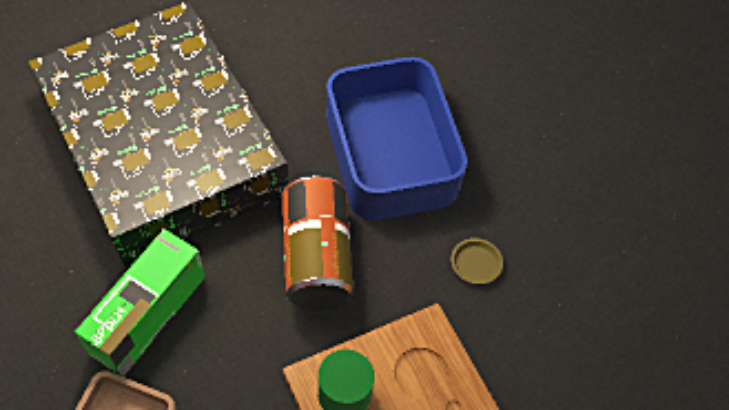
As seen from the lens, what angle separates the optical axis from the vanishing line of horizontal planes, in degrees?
58
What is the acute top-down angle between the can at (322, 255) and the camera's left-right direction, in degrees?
86
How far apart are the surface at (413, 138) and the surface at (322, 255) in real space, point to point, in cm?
21.7
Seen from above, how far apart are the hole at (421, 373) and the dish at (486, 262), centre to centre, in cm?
14.0
